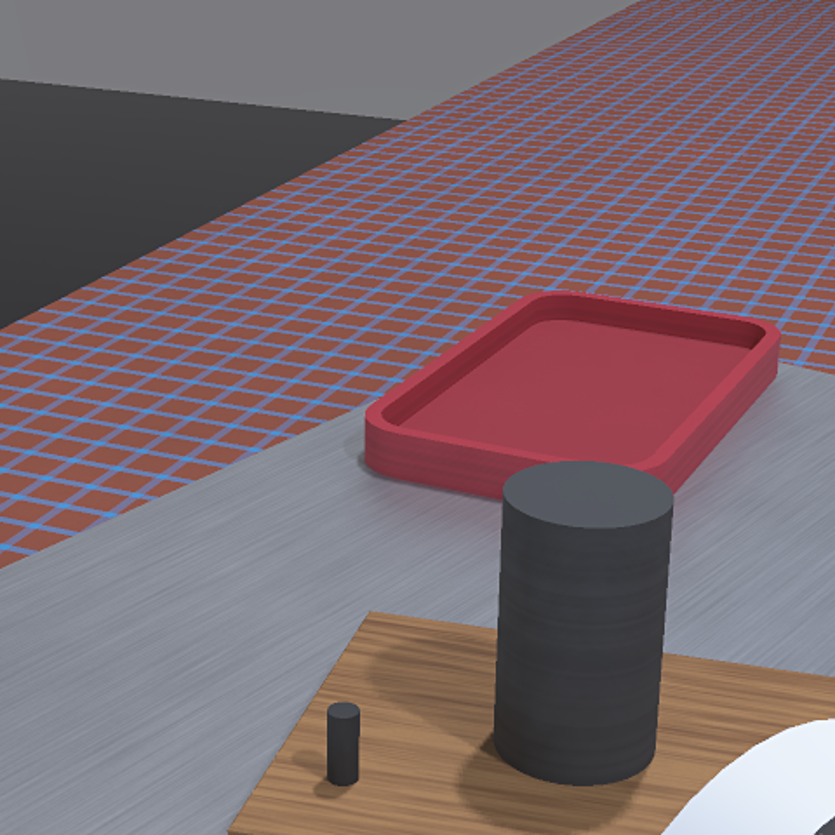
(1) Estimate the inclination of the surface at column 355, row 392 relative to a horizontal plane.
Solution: Around 0°.
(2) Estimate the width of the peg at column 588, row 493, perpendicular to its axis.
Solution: Around 1.1 inches.
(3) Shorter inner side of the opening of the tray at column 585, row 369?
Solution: Around 2.8 inches.
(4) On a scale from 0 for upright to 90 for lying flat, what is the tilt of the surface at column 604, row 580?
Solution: Around 0°.
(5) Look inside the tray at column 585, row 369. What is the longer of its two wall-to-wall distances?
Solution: Around 4.9 inches.
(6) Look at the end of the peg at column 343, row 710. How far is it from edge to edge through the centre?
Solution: Around 0.2 inches.
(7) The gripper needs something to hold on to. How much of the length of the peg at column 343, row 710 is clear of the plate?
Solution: Around 0.5 inches.
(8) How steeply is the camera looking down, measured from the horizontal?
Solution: Around 21°.
